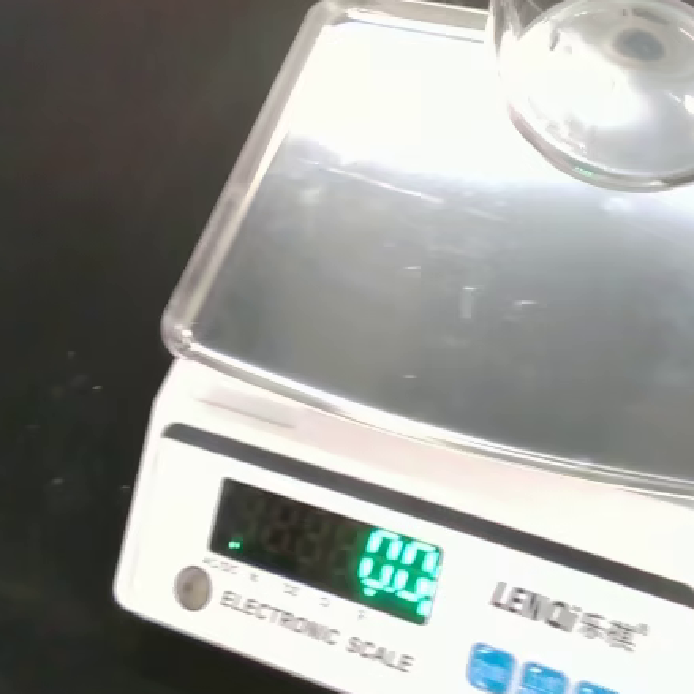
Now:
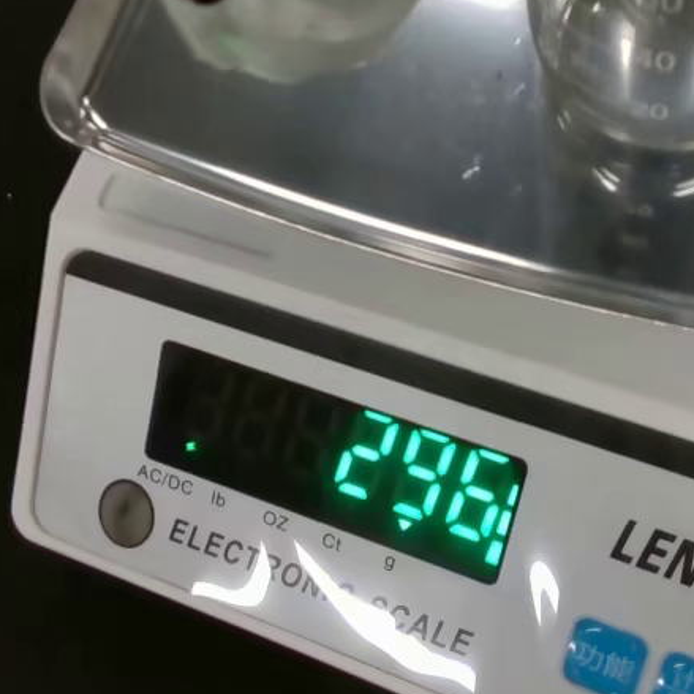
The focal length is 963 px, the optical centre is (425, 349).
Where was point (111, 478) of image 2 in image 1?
[183, 565]
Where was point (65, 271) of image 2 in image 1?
[162, 435]
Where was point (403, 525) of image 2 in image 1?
[370, 592]
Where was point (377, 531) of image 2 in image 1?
[353, 596]
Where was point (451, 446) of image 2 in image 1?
[400, 541]
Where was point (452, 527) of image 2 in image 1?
[399, 592]
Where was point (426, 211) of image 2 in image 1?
[383, 402]
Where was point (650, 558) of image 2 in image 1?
[512, 604]
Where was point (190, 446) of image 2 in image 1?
[236, 544]
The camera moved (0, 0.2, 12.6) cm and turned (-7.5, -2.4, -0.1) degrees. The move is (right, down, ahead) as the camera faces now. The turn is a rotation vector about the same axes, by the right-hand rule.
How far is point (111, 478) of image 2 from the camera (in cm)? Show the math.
In image 1: (183, 565)
Lens distortion: small
Corrected for the turn = (183, 565) rotated by (7.5, 2.4, 0.1) degrees = (230, 434)
Parallax in x = 230 - 111 = 119 px
Pixels from centre = 230 - 425 = -195 px
Depth = (focal length * move right - pixels from centre * move ahead) / parallax = (963 * 0 - (-195) * 12.6) / 119 = (0 - (-2457)) / 119 = 2457 / 119 = 20.6 cm
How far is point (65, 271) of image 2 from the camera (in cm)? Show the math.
In image 1: (162, 435)
Lens distortion: small
Corrected for the turn = (162, 435) rotated by (7.5, 2.4, 0.1) degrees = (206, 308)
Parallax in x = 206 - 65 = 141 px
Pixels from centre = 206 - 425 = -219 px
Depth = (focal length * move right - pixels from centre * move ahead) / parallax = (963 * 0 - (-219) * 12.6) / 141 = (0 - (-2759.4)) / 141 = 2759.4 / 141 = 19.6 cm
